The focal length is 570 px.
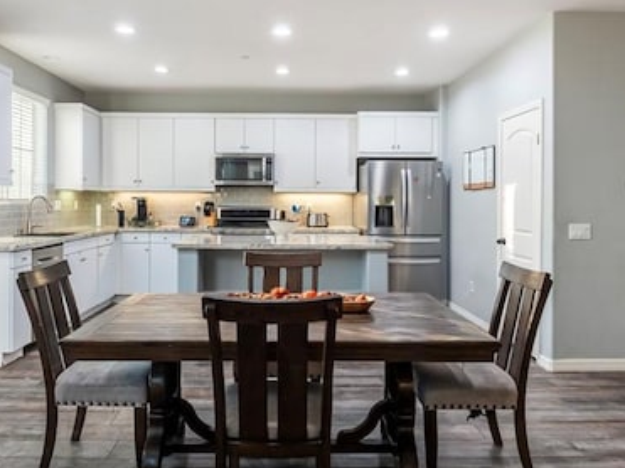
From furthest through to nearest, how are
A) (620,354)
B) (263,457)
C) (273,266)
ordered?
(620,354), (273,266), (263,457)

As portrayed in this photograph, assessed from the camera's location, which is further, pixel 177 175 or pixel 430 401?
pixel 177 175

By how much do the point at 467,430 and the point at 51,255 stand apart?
3580 millimetres

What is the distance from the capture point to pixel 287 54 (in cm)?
536

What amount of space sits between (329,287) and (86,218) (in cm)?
379

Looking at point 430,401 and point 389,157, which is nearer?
point 430,401

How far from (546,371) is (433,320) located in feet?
7.06

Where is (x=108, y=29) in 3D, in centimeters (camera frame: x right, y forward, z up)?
(-168, 451, 168)

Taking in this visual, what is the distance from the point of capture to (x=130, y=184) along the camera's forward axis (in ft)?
23.1

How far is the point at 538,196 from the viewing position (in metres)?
4.43

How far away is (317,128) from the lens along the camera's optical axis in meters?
7.17

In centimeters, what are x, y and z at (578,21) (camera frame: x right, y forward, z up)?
(195, 418, 157)

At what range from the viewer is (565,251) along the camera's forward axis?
4.28m

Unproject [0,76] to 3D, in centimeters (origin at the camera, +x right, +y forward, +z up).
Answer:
(-255, 447, 129)

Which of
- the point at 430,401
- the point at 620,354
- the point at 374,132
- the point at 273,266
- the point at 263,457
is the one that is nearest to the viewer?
the point at 263,457

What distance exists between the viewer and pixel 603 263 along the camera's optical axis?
431cm

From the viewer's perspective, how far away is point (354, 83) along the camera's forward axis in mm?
6729

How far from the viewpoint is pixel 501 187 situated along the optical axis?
5.14m

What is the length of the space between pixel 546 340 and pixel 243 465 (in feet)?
8.88

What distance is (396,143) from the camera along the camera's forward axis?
6.98 metres

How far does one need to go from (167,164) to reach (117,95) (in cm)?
121

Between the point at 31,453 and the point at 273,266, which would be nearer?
the point at 31,453

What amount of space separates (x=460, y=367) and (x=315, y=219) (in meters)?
4.94
